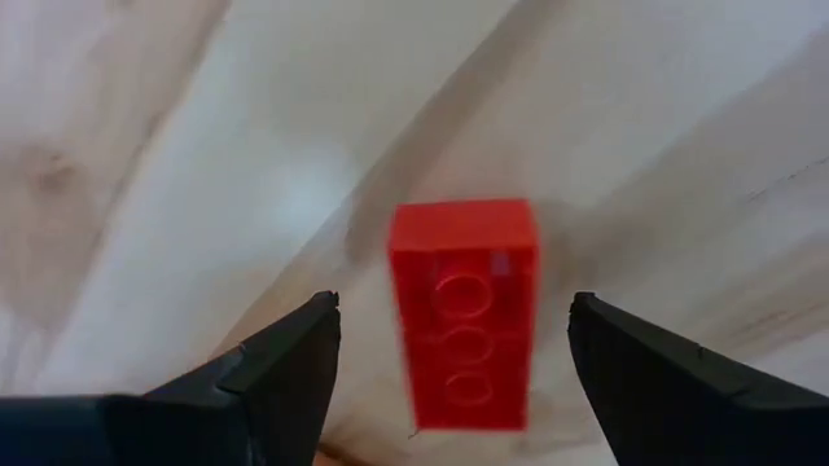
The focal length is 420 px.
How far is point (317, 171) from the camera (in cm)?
10.4
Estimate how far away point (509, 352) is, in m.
0.101
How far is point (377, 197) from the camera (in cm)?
10.7
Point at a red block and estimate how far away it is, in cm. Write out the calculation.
Position in the image: (463, 311)
Endpoints: (399, 315), (534, 315)
Size in pixels = 534 - 399 = 135 px
Physical size ~ 3.1 cm
Depth = focal length * physical size / size in pixels = 420 * 3.1 / 135 = 9.6 cm
